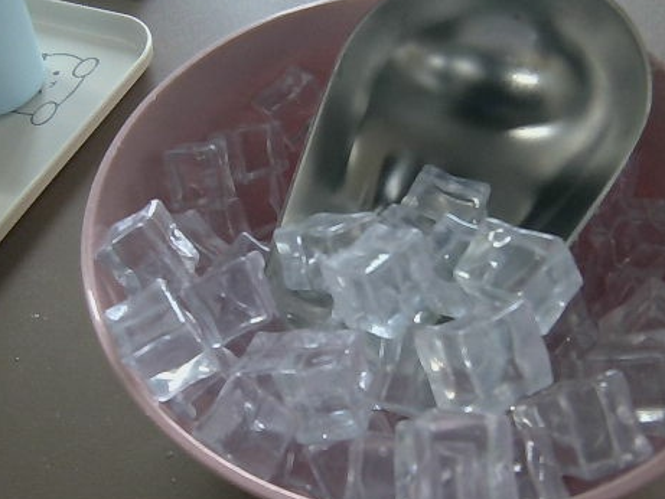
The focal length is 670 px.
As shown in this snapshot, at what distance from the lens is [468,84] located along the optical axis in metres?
0.215

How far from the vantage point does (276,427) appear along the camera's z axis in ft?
0.588

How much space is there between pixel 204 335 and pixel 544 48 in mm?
139

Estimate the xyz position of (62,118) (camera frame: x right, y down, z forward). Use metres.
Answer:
(-0.150, -0.072, 0.371)

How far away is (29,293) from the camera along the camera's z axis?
0.304 metres

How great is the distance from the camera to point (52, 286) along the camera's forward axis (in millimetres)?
306

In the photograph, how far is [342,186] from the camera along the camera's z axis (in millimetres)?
220

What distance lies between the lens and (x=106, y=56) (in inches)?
15.75

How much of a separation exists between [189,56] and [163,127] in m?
0.169

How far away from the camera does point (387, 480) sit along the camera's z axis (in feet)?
0.545

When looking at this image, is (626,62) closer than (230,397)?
No

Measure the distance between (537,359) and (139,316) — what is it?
11.3 centimetres

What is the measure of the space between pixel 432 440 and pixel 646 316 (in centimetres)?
7.8

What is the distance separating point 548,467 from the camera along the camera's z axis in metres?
0.165

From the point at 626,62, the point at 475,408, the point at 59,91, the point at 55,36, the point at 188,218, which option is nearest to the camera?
the point at 475,408

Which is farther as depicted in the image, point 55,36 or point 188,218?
point 55,36

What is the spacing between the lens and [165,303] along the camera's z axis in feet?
0.663

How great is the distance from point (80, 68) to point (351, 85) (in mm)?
240

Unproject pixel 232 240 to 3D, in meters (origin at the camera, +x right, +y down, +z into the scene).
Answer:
(-0.038, -0.004, 0.255)

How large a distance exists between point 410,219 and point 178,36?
0.859 ft

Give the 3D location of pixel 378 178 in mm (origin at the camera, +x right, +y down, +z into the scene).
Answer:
(15, -23, 218)

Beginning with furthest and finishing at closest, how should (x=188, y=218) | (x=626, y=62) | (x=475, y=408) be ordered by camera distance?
(x=188, y=218) → (x=626, y=62) → (x=475, y=408)
